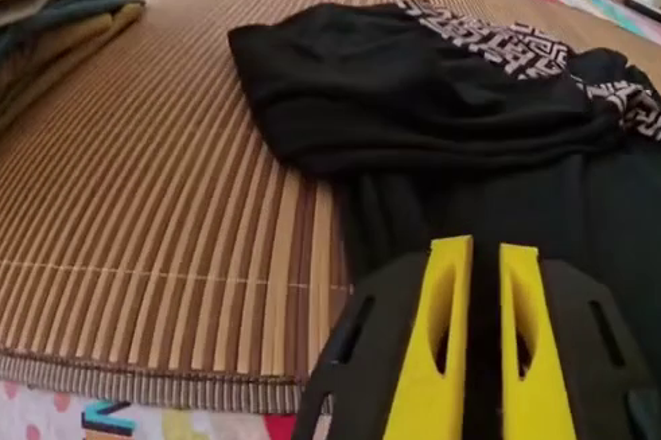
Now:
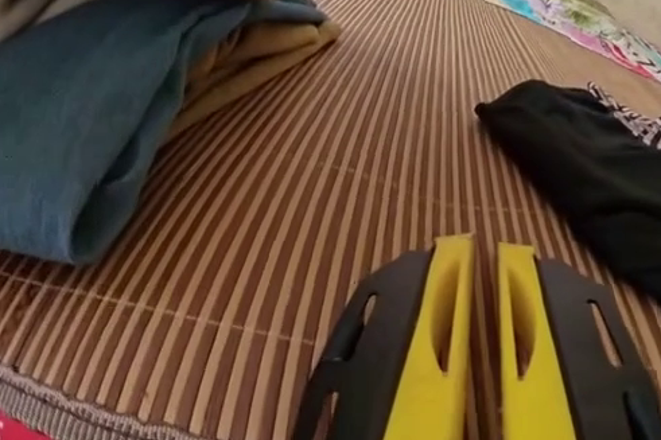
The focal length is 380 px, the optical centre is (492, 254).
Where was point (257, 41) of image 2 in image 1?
[47, 45]
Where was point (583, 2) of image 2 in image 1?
out of view
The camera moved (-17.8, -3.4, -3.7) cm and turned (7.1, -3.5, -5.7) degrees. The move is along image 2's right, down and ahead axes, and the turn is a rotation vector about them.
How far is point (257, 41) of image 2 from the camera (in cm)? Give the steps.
In image 1: (47, 45)
Lens distortion: too large to triangulate
Estimated depth ≈ 23.5 cm
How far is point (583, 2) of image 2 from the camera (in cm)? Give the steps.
In image 1: out of view, so can't triangulate
Estimated depth ≈ 123.1 cm
